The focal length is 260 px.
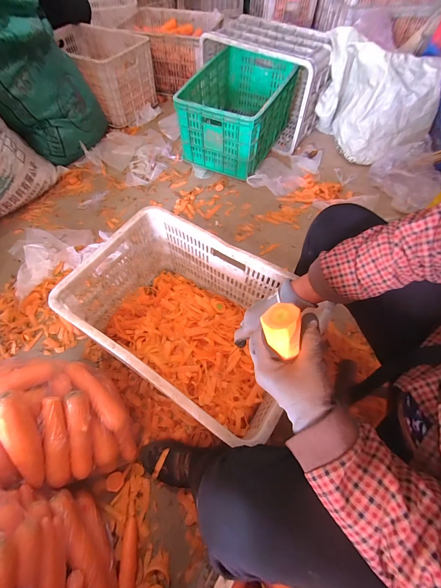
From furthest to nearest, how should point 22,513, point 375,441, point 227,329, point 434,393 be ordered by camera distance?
point 227,329
point 22,513
point 434,393
point 375,441

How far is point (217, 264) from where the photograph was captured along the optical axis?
0.700 m

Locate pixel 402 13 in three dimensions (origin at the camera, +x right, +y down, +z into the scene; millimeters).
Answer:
(914, -1420, 1395)

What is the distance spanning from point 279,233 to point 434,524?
2.893ft

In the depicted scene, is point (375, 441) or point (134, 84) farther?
point (134, 84)

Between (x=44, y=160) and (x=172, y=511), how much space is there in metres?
1.340

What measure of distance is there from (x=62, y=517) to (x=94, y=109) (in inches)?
57.43

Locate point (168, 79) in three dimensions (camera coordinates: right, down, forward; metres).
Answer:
(-0.300, -1.207, 1.470)

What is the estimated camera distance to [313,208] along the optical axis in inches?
41.57

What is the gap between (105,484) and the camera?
23.80 inches

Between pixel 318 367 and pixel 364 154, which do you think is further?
pixel 364 154

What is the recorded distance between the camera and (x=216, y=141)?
1.055m

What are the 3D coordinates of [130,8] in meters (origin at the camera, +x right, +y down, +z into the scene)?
(-0.517, -1.626, 1.470)

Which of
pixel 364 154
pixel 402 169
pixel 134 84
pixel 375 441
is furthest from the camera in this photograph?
pixel 134 84

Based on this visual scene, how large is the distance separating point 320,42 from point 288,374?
133.2cm

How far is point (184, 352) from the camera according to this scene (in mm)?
698

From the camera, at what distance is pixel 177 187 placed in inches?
43.67

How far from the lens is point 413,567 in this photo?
9.13 inches

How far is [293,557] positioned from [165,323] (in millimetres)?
558

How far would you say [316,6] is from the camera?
1.693m

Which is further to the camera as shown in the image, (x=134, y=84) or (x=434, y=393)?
(x=134, y=84)

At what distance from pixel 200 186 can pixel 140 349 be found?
2.412ft

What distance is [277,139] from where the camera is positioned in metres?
1.272
